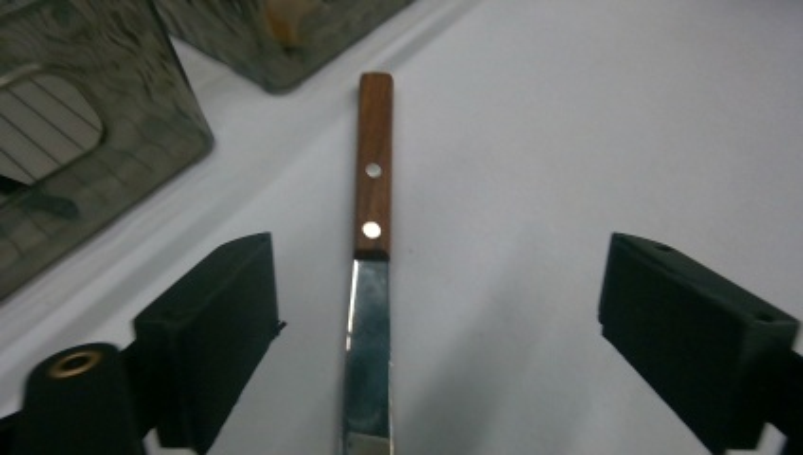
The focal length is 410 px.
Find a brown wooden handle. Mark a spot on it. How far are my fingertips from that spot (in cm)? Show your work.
Where the fingertips would meet: at (438, 251), depth: about 11.2 cm
Brown wooden handle: at (375, 137), depth: about 17.1 cm
Ahead = object depth - fingertip depth = 17.1 - 11.2 = 5.9 cm
Right of the fingertips: about -2.1 cm
Down from the fingertips: about -4.4 cm
Distance = sqrt(ahead^2 + right^2 + down^2) = sqrt(5.9^2 + (-2.1)^2 + (-4.4)^2) = 7.7 cm
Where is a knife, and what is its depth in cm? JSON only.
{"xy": [366, 376], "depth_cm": 12.7}
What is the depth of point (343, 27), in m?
0.204
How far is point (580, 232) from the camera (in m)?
0.161
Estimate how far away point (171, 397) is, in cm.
6.2
